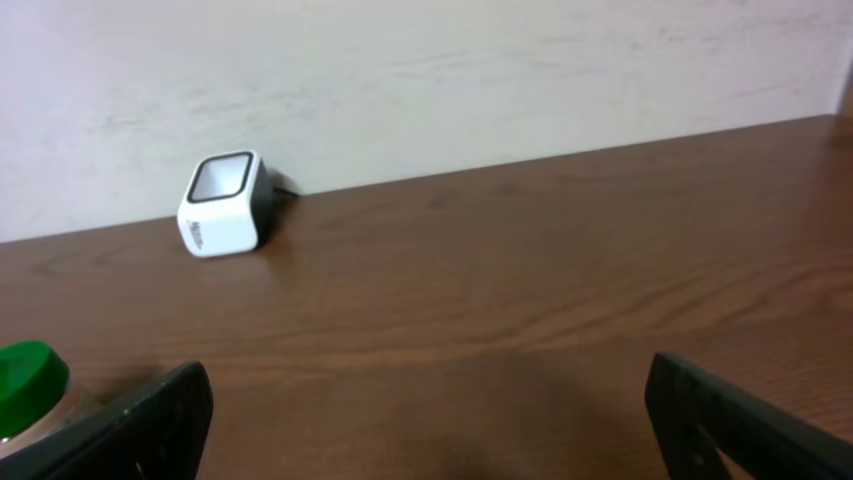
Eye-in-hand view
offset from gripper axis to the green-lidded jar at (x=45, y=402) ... 22cm left; 12cm down.
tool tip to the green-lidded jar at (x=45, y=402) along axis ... 11cm.
